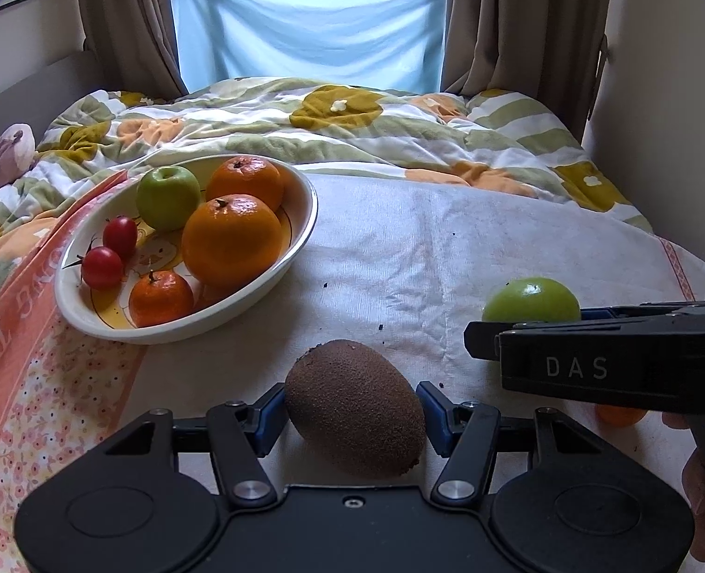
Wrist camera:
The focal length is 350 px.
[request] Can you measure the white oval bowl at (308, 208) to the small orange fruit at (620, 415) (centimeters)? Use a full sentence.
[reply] The 3D distance between the white oval bowl at (308, 208) and the small orange fruit at (620, 415) comes to 22.9 cm.
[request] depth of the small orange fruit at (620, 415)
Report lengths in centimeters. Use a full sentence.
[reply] The distance between the lens and the small orange fruit at (620, 415) is 13.9 cm.
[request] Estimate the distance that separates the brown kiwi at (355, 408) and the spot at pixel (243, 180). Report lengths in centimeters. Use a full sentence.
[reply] In the real scene, the brown kiwi at (355, 408) and the spot at pixel (243, 180) are separated by 17.7 cm, point to point.
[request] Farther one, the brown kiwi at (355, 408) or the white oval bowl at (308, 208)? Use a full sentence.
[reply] Of the brown kiwi at (355, 408) and the white oval bowl at (308, 208), the one with the larger depth is the white oval bowl.
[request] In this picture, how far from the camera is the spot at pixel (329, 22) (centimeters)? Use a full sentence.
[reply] The spot at pixel (329, 22) sits 112.0 cm from the camera.
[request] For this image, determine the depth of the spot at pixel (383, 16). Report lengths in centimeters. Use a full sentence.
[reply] Judging by eye, the spot at pixel (383, 16) is 109.0 cm from the camera.
